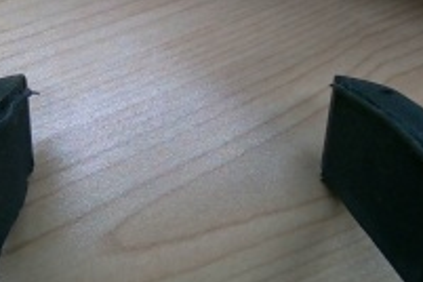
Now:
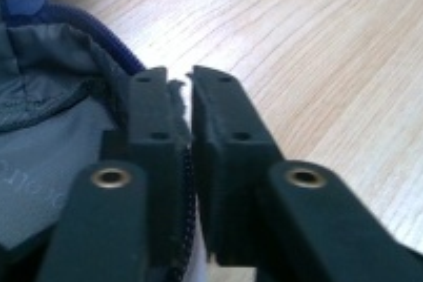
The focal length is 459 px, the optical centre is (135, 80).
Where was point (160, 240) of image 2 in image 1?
on the gripper
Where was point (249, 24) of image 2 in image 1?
out of view
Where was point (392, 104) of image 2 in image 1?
out of view
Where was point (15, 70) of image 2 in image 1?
out of view
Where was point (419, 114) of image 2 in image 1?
out of view
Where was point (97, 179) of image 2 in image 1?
on the gripper
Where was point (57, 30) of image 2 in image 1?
out of view
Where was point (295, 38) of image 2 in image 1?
out of view
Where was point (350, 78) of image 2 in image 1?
out of view
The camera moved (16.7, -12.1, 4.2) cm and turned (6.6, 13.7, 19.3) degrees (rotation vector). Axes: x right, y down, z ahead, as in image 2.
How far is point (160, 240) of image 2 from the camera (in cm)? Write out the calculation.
In image 1: it moves with the camera, so can't triangulate
Depth by eye ≈ 7.9 cm
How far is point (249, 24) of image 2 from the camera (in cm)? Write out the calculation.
In image 1: out of view, so can't triangulate
Depth by eye ≈ 19.3 cm
